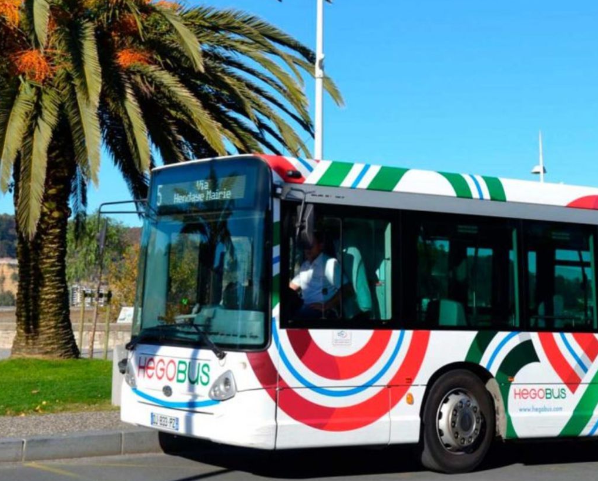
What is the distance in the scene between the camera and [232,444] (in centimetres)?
846

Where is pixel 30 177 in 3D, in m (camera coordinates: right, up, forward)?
(-4.03, 0.95, 14.59)

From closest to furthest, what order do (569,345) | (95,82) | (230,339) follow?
1. (230,339)
2. (569,345)
3. (95,82)

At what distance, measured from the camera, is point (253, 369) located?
8.44 metres

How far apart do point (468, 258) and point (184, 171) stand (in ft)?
9.92

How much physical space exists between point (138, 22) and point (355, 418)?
307 inches

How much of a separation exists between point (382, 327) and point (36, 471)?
3.53 m

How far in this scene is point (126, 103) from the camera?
14.9m

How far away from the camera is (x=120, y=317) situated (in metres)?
47.8

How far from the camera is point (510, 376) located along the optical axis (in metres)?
9.99

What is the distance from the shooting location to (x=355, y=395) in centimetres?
904

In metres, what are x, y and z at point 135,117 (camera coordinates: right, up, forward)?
(-2.47, 1.86, 14.65)

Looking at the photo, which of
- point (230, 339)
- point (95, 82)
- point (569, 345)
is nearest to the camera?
point (230, 339)

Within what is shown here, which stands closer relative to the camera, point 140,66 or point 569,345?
point 569,345

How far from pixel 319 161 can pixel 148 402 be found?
111 inches

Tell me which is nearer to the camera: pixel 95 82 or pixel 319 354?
pixel 319 354

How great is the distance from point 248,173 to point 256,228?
1.79 ft

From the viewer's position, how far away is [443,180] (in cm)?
994

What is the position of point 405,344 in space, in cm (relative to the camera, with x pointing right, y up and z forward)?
(103, -101, 939)

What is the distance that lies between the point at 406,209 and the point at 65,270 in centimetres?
951

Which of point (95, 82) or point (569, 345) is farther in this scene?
point (95, 82)

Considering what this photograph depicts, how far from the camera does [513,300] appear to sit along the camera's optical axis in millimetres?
10154

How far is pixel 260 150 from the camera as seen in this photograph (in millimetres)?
17134
